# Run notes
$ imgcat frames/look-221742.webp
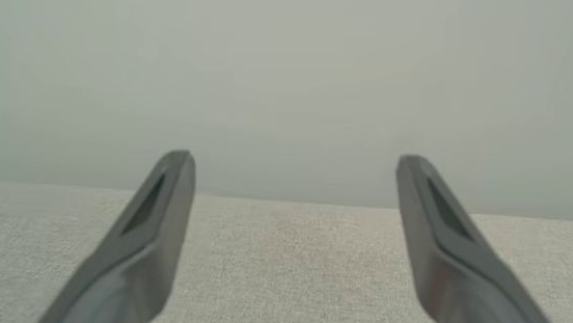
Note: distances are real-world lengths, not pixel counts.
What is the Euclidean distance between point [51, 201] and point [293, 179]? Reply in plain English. Just about 27 centimetres.
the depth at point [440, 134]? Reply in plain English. About 57 centimetres.
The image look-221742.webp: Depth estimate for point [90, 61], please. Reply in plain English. It's about 58 centimetres away.
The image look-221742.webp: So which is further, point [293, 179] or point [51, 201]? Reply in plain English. Point [293, 179] is further.
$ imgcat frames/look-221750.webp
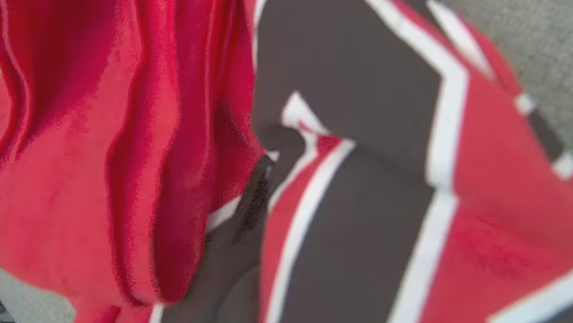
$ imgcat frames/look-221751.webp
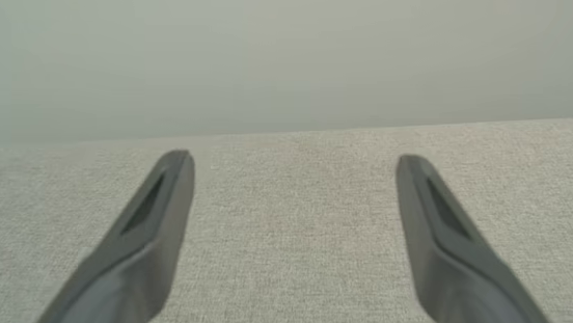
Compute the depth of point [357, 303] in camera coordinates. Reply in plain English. It's 28 centimetres away.
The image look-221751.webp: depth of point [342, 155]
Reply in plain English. It's roughly 42 centimetres from the lens.
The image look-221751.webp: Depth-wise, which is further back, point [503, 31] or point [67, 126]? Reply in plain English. Point [67, 126] is further away.
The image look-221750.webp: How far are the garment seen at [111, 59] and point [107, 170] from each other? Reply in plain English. 2 centimetres or so.
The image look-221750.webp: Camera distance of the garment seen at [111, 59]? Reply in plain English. 10 centimetres.
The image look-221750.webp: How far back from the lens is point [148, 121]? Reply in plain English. Point [148, 121] sits about 9 centimetres away.
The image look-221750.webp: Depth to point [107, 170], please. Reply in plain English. Close to 9 centimetres.
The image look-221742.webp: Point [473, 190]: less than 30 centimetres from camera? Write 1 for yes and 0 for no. 0
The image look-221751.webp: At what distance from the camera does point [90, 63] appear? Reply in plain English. The camera is 61 centimetres from point [90, 63].
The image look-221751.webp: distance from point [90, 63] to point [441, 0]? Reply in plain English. Around 42 centimetres, point to point.
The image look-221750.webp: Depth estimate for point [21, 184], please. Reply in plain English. The camera is 10 centimetres from point [21, 184].
